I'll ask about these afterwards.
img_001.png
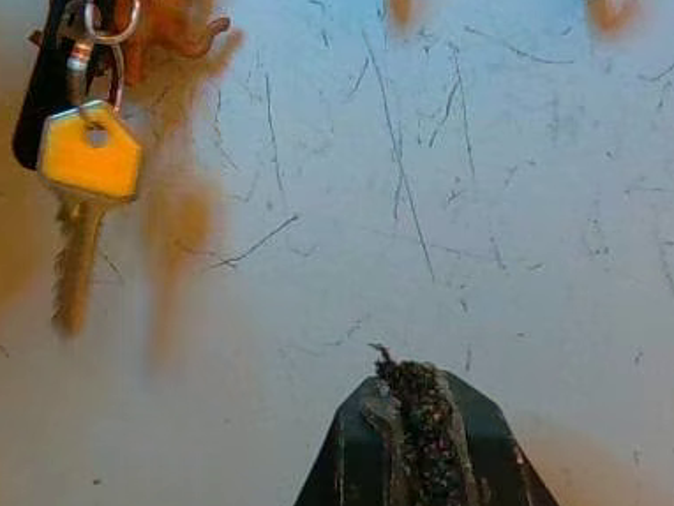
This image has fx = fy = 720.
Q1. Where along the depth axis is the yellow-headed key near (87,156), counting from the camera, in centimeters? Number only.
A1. 13.4

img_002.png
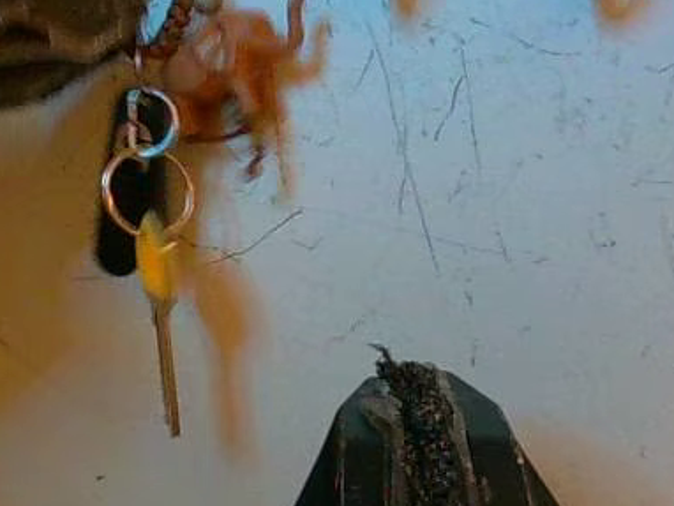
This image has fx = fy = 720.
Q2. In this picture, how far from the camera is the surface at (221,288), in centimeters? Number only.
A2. 16.1

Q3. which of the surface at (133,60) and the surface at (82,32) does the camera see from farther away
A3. surface at (133,60)

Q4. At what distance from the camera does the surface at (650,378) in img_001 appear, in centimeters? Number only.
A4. 12.5

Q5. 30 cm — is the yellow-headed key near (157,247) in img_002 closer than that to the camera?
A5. Yes.

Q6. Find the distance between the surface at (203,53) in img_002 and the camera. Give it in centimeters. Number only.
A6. 14.9

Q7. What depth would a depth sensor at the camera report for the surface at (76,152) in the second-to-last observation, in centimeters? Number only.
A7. 13.3

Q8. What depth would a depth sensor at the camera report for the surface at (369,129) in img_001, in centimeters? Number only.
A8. 14.4

